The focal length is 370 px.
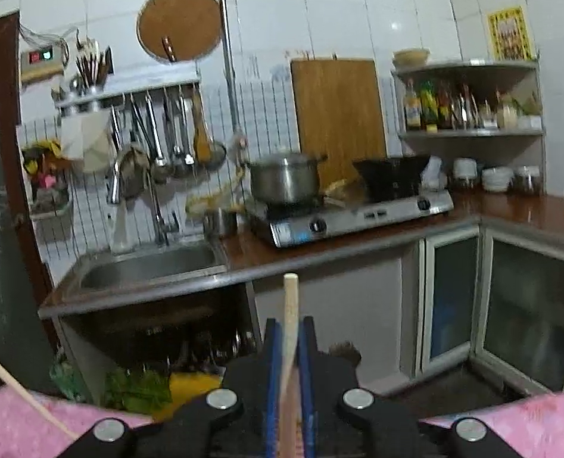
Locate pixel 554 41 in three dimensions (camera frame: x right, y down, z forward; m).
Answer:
(1.261, -0.874, 1.184)

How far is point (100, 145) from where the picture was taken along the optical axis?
48.62 inches

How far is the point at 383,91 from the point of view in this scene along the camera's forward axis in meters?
1.693

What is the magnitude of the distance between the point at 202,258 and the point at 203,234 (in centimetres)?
31.5

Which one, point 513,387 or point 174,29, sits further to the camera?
point 174,29

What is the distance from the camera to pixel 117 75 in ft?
4.275

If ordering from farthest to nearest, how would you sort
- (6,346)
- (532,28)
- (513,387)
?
(6,346)
(532,28)
(513,387)

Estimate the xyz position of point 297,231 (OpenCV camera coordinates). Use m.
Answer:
(0.047, 0.009, 1.120)

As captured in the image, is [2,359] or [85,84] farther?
[2,359]

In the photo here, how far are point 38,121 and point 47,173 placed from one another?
230 mm

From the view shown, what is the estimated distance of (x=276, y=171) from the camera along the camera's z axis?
4.021ft

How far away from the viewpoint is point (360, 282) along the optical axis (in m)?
1.230

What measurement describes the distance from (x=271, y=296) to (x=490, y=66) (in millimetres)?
1401

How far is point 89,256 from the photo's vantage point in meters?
1.348

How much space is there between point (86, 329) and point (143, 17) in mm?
1236

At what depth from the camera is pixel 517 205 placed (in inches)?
52.08

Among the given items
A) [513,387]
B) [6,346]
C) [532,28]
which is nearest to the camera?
[513,387]

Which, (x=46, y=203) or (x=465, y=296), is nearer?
(x=46, y=203)

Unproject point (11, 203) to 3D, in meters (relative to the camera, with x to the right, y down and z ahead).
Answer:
(-1.179, -0.112, 1.281)

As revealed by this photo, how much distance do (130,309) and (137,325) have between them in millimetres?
55

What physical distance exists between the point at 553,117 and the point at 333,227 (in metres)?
1.254

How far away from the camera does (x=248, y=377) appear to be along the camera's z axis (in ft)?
0.281

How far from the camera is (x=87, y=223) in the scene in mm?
1398
